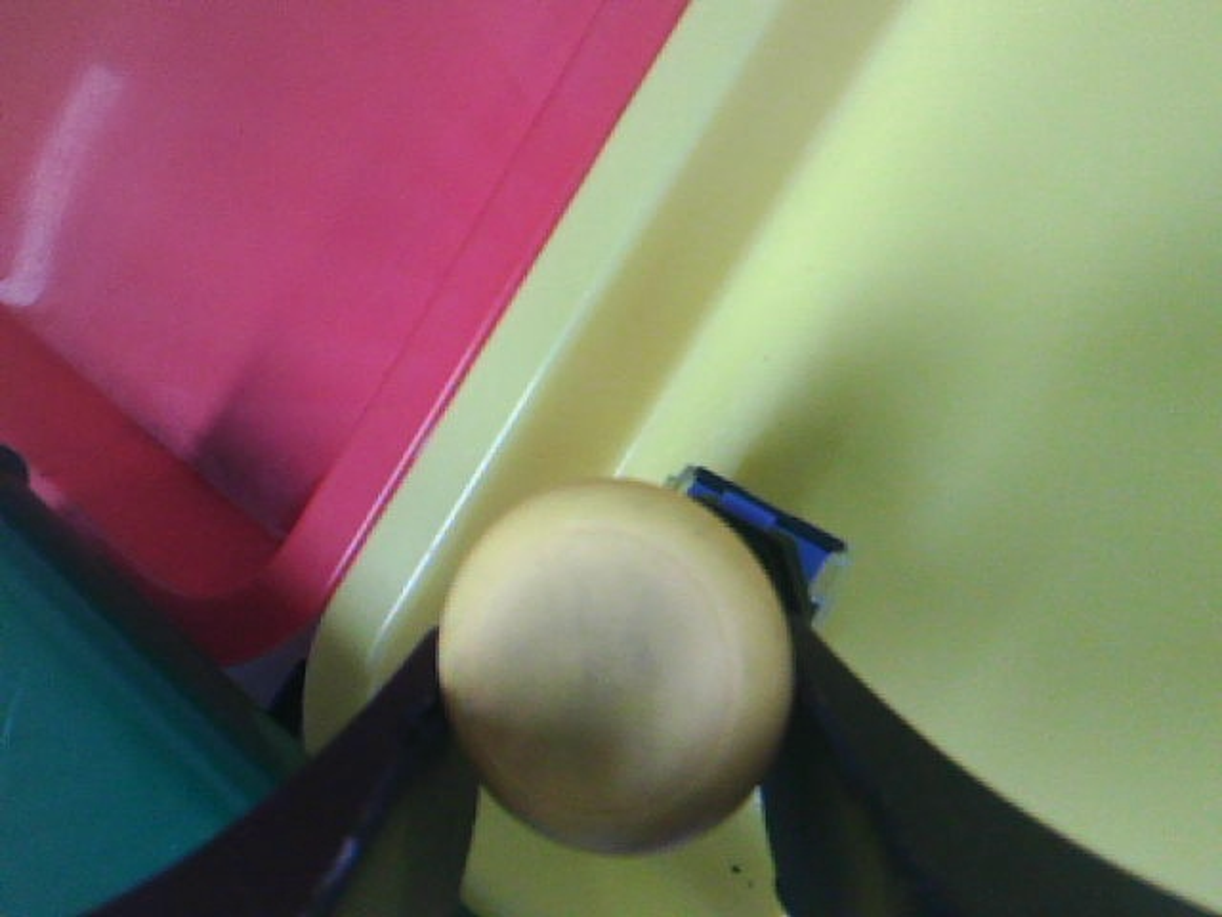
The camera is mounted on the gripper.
* **the round yellow push button z distance from camera:** 9.6 centimeters
* **estimated width of the round yellow push button:** 3.5 centimeters
* **estimated depth of the yellow plastic tray:** 17.0 centimeters
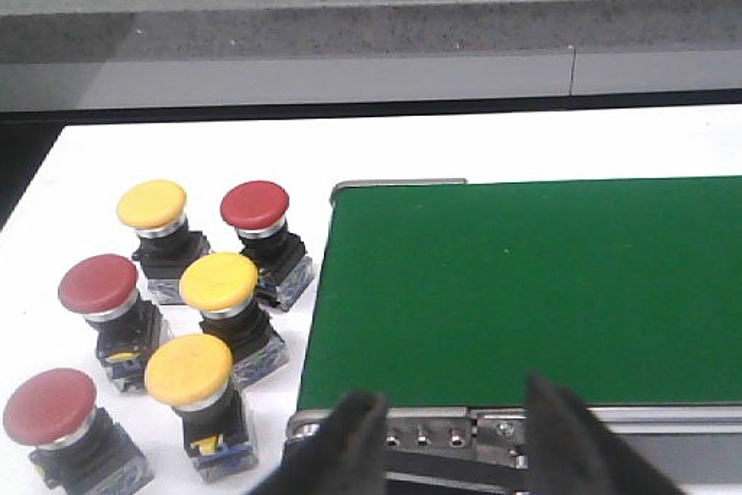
* **the yellow button seen at (188, 369) z distance from camera:** 32.2 centimeters
* **estimated width of the red button seen at (255, 206):** 3.7 centimeters
* **estimated depth of the green conveyor belt:** 35.3 centimeters
